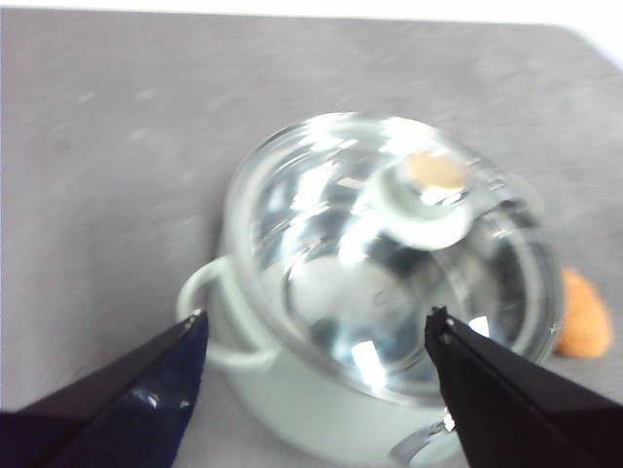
The lid near 389,264 lies to the gripper's right.
The forward distance from the fingertips along the approach axis to the lid near 389,264 is thirty centimetres.
